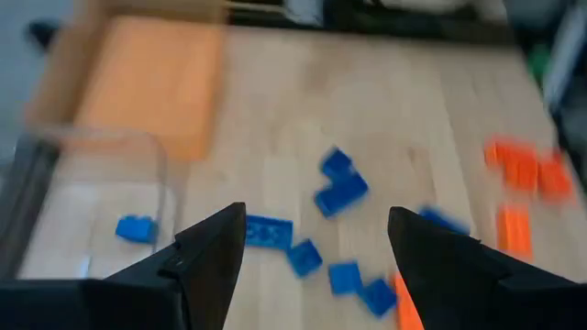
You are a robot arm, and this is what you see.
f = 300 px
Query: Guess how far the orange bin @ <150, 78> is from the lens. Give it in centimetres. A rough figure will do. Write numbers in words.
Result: forty-two centimetres
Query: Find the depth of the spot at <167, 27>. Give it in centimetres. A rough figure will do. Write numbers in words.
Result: forty-five centimetres
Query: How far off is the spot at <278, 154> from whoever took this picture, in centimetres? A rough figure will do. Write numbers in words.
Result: forty centimetres
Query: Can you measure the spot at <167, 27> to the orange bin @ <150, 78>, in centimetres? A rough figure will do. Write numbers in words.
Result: ten centimetres
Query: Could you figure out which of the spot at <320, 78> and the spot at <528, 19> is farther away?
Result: the spot at <528, 19>
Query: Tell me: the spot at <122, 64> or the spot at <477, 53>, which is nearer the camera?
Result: the spot at <122, 64>
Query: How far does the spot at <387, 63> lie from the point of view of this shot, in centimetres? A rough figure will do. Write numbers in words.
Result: forty-nine centimetres
